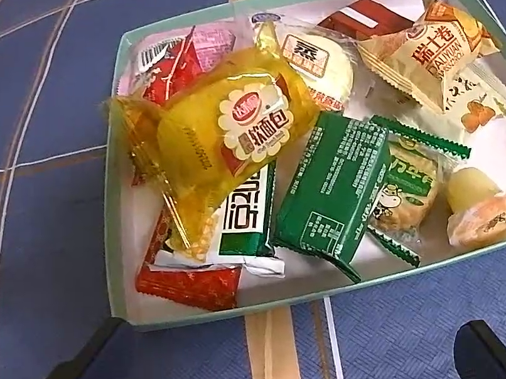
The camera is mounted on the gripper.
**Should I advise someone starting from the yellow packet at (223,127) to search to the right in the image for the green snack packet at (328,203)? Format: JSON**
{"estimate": "yes"}

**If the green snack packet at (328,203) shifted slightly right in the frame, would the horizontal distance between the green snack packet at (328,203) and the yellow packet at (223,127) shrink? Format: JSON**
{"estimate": "no"}

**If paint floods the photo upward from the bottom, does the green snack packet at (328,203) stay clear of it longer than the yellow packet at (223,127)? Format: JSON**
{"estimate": "no"}

